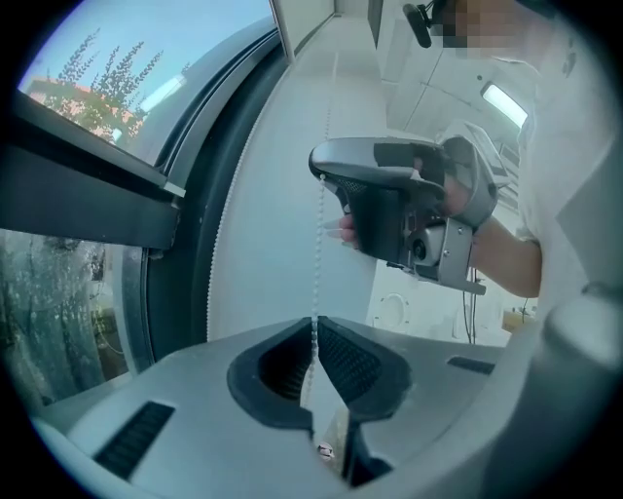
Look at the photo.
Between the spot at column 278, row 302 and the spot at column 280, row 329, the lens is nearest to the spot at column 280, row 329.
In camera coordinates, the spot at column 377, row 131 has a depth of 0.180 m.
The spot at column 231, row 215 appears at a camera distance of 0.195 m.
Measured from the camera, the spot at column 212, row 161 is 0.171 m away.
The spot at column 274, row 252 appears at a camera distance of 0.186 m.
